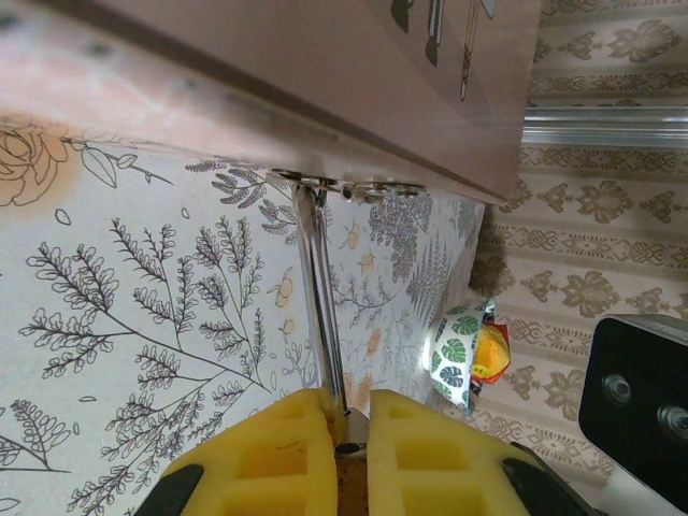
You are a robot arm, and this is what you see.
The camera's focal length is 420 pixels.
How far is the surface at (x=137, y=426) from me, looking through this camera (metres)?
0.131 meters.
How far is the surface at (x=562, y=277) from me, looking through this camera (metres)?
0.606 meters.
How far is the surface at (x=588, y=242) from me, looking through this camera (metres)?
0.607 meters.
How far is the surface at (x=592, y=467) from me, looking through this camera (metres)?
0.528 meters.
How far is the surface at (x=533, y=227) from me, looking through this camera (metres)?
0.644 meters.
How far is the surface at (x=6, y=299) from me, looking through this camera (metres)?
0.094 meters.
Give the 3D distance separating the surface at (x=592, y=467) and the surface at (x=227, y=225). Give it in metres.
0.587 meters.
